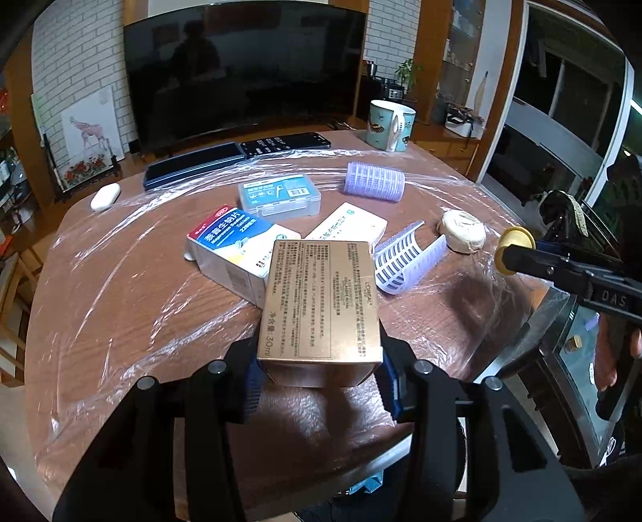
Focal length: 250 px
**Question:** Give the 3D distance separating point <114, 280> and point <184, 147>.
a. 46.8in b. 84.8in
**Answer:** a.

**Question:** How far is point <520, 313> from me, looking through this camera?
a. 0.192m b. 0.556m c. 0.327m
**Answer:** a.

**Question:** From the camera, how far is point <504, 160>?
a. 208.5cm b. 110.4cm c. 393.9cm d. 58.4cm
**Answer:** a.

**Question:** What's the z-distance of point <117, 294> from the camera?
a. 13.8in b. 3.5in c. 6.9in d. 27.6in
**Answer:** c.

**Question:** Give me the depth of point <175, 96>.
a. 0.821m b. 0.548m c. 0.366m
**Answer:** a.

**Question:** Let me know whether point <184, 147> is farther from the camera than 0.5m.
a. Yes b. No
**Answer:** a.

